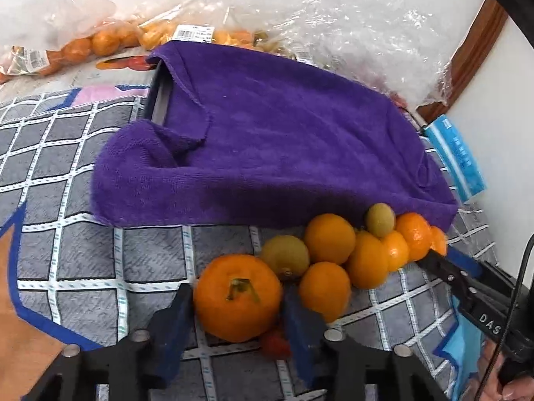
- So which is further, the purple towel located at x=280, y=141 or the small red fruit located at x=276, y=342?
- The purple towel, I'd say.
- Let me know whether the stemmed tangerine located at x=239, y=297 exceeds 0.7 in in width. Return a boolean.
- true
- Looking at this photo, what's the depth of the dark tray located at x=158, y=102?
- About 6.6 in.
